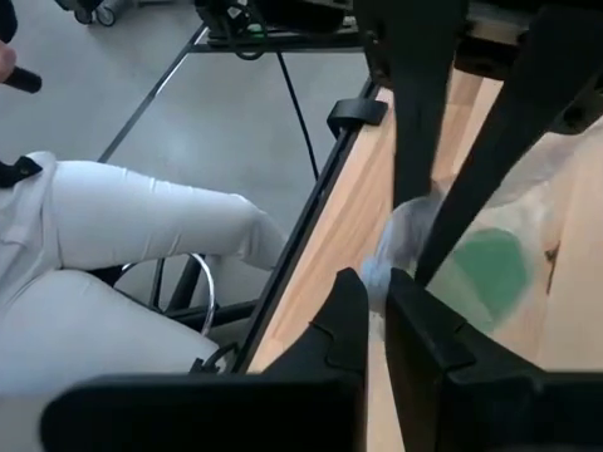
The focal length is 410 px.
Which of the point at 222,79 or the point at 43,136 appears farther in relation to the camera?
the point at 43,136

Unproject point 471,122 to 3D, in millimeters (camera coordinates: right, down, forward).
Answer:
(144, -87, 332)

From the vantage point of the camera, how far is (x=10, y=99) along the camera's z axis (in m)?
2.824

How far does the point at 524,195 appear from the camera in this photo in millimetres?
284

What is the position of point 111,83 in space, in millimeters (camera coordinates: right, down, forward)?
(-1062, -800, 2349)

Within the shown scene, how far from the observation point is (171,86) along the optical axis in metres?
2.055

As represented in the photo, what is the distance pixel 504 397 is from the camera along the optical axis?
0.136 ft

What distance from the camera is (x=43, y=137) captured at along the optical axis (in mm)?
2349

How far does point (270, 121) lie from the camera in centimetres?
160.1

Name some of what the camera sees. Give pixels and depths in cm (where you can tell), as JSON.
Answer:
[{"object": "wrapper", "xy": [395, 251]}, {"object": "seated person", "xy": [119, 239], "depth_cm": 68.7}]

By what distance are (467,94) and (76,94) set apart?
2.643 meters

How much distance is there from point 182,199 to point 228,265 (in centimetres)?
49.4

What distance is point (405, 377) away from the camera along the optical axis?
0.255 feet

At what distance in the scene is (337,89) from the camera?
1.504 m

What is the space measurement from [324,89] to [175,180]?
693mm

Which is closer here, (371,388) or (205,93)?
(371,388)

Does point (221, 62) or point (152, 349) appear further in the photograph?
point (221, 62)

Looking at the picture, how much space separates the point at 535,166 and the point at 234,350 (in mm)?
268
